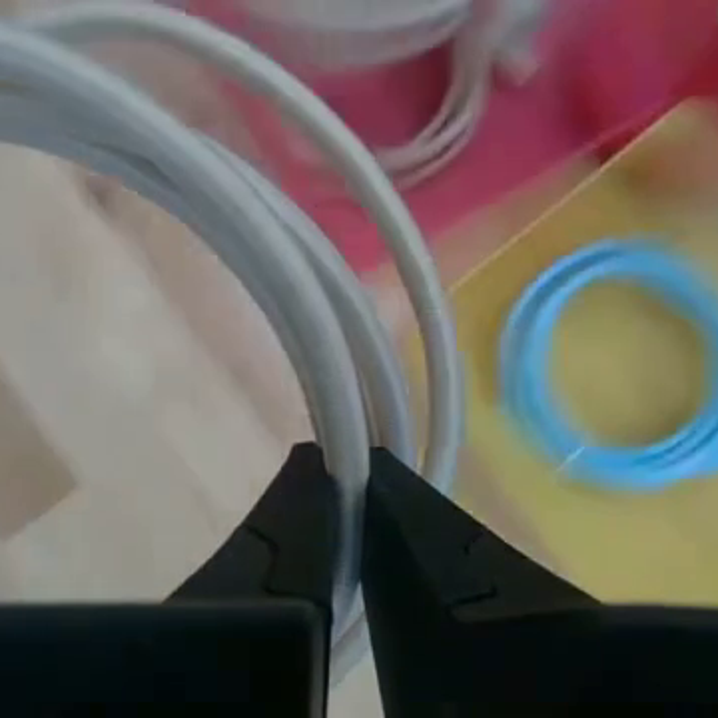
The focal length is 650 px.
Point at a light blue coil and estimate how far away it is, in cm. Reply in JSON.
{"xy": [705, 447], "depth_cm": 33.7}
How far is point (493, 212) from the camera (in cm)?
36.3
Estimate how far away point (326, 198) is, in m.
0.341
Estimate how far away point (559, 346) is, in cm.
35.9
